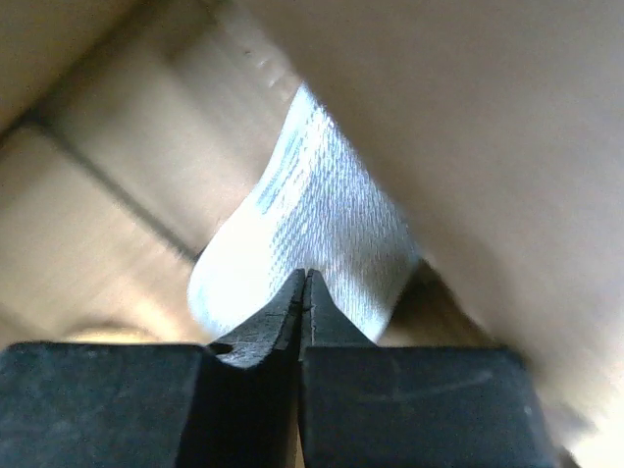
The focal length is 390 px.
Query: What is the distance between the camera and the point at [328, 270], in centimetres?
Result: approximately 17.6 cm
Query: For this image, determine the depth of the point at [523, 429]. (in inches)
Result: approximately 1.2 in
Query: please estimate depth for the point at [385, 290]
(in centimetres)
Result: approximately 18.4 cm
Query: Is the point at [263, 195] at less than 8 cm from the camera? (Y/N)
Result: N
